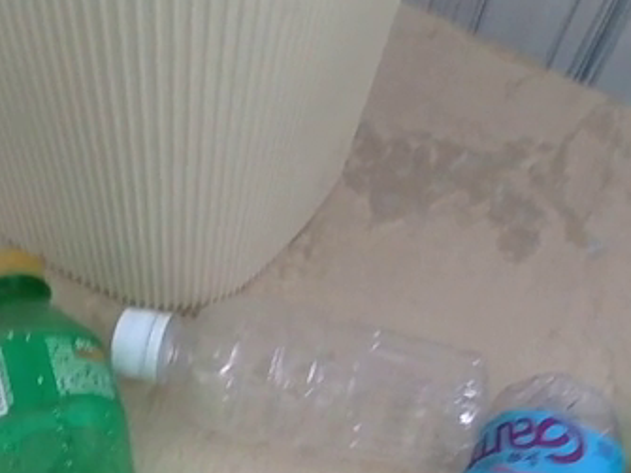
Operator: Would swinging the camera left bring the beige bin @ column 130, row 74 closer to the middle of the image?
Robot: Yes.
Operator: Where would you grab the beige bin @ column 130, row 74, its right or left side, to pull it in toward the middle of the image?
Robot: Right.
